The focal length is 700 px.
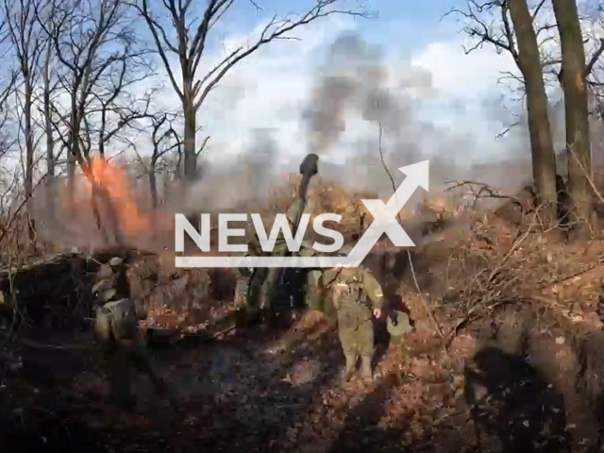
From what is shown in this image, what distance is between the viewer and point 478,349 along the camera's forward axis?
8523 millimetres

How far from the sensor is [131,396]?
7.88 metres

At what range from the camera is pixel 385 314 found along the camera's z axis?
10281 millimetres

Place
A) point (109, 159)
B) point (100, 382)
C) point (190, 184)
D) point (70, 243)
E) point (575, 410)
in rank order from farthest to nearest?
point (109, 159) > point (190, 184) > point (70, 243) > point (100, 382) > point (575, 410)

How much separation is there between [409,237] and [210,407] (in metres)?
5.42

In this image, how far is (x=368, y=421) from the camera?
7.25 metres

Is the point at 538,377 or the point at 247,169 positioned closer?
the point at 538,377

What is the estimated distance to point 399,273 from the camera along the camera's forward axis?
11820 millimetres

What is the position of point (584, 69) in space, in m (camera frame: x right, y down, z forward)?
(4.59, -2.55, 11.34)

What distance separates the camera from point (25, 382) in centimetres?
808

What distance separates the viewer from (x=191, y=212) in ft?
44.3

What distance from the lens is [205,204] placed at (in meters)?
13.6

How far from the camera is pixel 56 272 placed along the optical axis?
11578 mm

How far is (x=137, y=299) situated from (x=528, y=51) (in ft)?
25.7

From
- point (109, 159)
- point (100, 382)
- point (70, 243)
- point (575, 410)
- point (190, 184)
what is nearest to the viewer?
point (575, 410)

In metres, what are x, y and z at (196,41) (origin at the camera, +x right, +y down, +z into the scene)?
(-3.05, -5.35, 20.23)

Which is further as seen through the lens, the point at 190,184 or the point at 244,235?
the point at 190,184

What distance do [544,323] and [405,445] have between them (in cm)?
273

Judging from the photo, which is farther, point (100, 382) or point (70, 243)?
point (70, 243)

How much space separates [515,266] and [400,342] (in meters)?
1.88

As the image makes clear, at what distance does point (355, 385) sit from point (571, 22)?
22.9ft

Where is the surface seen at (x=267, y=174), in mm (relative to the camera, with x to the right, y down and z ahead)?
(-800, -1217, 16219)

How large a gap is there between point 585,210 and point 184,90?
12679mm
